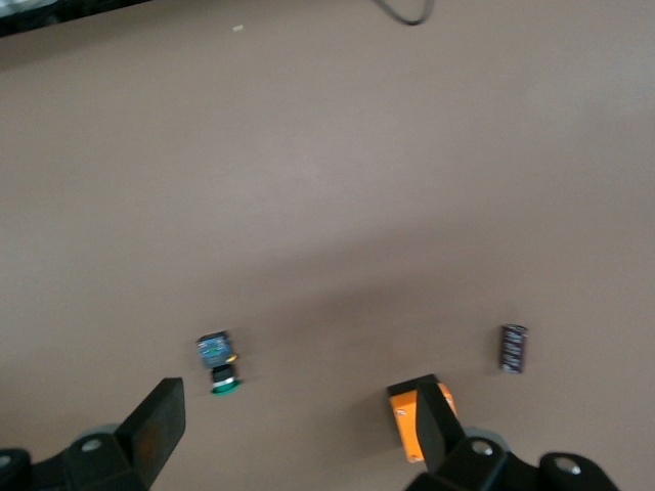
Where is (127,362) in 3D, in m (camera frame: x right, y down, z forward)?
(-0.275, 0.157, 0.534)

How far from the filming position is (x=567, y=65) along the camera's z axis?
0.521 m

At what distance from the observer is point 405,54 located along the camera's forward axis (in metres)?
0.510

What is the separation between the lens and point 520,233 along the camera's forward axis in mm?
541

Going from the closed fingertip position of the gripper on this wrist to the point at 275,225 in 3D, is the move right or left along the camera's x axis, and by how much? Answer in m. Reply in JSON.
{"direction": "left", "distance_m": 0.061}

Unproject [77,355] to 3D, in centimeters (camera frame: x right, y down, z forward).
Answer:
(-34.2, 14.7, 53.0)

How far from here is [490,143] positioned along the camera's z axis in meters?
0.526

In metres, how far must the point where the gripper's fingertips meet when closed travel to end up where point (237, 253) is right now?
0.382

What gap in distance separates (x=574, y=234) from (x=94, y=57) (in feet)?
2.214

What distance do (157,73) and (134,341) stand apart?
0.352 metres

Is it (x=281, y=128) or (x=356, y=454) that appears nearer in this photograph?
(x=281, y=128)

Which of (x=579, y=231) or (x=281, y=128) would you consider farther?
(x=579, y=231)

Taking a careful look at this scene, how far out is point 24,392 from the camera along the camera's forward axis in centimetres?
53.2

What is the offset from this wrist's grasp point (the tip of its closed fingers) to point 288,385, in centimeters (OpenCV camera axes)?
(-4.7, 13.2, 38.4)

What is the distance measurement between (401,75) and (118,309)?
48.6 centimetres

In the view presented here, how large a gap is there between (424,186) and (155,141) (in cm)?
35.6

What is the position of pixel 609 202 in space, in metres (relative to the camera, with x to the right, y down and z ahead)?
(0.387, -0.062, 0.543)

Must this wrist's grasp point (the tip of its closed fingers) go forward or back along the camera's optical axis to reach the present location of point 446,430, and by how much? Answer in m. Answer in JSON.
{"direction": "back", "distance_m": 0.049}

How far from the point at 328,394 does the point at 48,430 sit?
1.269ft

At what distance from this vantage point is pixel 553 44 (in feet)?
1.696

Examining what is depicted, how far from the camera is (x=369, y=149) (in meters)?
0.520

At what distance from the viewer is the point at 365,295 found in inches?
21.23

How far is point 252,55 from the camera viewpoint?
50.2 cm

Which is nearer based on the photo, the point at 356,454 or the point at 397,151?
the point at 397,151

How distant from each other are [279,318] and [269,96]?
11.50 inches
